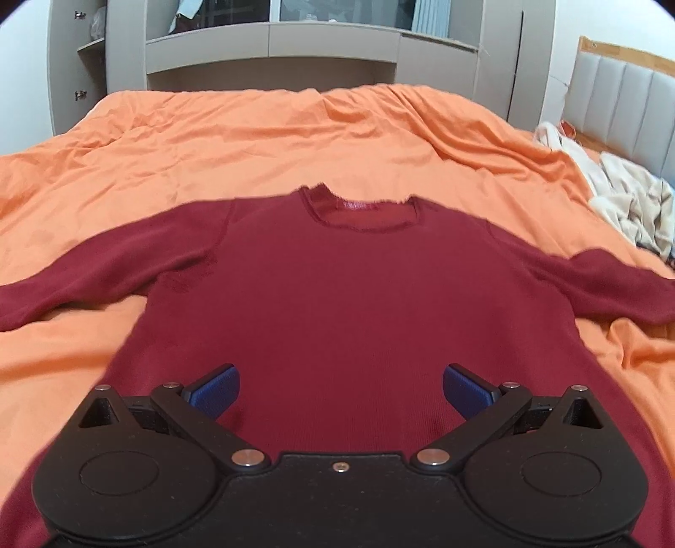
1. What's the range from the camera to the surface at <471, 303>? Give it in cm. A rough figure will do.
27 cm.
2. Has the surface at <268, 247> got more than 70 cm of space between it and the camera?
No.
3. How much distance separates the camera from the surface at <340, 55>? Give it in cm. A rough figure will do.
131 cm.
